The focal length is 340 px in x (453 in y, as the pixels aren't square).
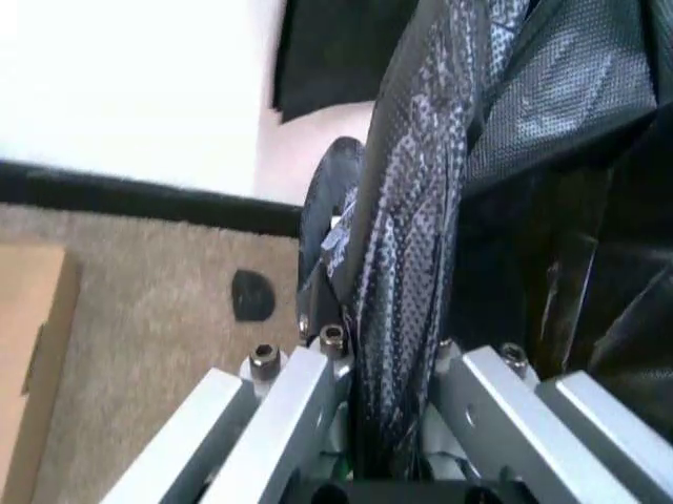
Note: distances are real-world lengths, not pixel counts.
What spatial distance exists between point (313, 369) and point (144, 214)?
0.45 meters

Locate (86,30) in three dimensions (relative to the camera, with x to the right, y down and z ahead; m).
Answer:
(-0.219, -0.148, 0.299)

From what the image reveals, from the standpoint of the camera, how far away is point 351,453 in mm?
98

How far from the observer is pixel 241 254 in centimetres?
49.5

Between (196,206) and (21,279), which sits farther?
(196,206)

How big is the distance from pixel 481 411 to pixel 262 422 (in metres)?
0.05

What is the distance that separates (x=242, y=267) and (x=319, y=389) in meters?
0.43

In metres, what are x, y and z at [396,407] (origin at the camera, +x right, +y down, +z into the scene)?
(0.016, 0.030, 0.089)

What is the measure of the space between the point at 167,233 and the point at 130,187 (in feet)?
0.21

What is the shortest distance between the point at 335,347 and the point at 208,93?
33.1cm

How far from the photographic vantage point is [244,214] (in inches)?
19.27

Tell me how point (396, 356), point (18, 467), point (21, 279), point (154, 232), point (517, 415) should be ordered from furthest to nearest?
point (154, 232)
point (21, 279)
point (18, 467)
point (396, 356)
point (517, 415)

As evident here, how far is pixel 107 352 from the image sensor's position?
0.38 meters

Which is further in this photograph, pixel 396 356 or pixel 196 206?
pixel 196 206

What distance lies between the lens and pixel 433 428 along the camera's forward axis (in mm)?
92

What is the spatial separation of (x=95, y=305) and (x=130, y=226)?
3.56 inches

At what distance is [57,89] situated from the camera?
1.073 feet

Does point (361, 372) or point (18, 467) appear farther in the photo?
point (18, 467)

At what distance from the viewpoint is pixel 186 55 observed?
1.078 feet

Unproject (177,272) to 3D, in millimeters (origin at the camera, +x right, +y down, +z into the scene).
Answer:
(-207, 19, 448)

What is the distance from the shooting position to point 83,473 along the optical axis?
12.86 inches

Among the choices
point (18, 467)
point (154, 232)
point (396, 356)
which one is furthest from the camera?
point (154, 232)

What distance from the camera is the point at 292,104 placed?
318 mm
